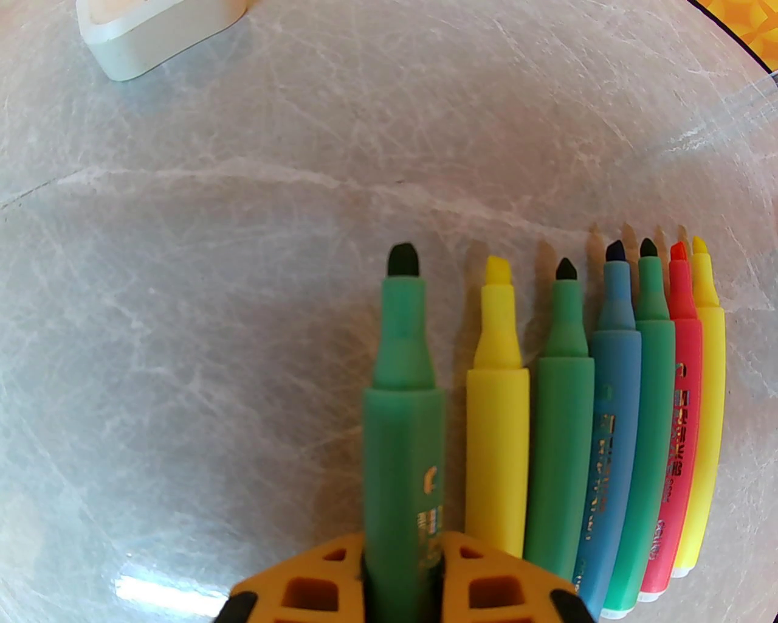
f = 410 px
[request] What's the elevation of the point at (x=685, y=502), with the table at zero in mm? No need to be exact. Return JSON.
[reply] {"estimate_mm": 15}
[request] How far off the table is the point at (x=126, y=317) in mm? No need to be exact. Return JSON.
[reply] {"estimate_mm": 0}
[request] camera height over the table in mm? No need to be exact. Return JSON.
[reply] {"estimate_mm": 95}
